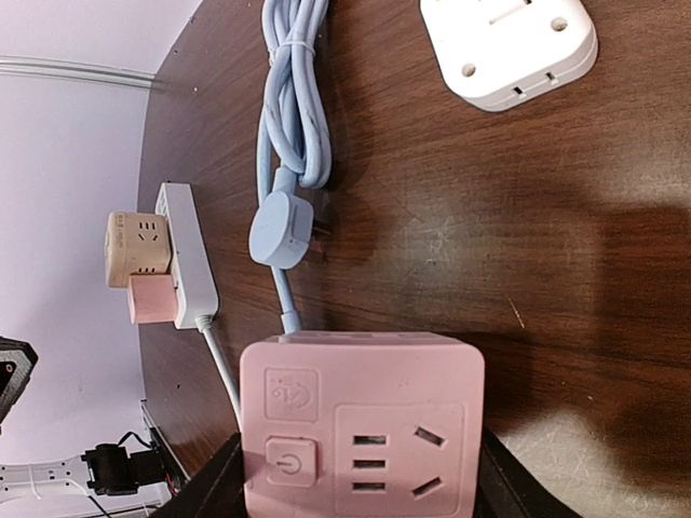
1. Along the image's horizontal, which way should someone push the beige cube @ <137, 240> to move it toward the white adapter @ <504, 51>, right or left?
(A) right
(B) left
(A)
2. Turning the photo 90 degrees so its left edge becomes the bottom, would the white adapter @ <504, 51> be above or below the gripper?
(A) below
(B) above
(B)
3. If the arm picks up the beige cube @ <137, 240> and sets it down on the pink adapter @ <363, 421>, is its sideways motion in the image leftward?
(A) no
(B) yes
(A)
